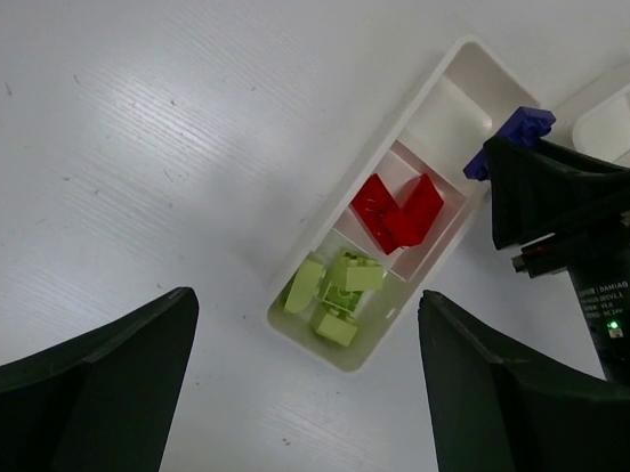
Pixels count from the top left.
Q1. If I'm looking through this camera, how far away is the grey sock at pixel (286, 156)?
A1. No grey sock in view, so I can't say.

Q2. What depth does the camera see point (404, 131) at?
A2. 0.388 m

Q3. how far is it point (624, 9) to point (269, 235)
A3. 0.388 m

